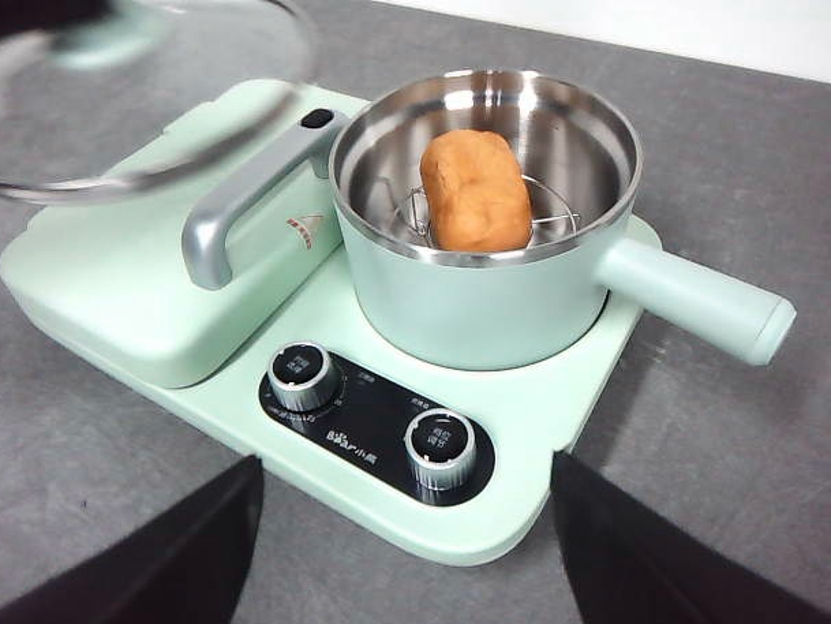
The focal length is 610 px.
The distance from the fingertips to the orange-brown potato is 21 cm.
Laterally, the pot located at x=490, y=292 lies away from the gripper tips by 4 cm to the right.
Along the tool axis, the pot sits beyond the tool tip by 17 cm.
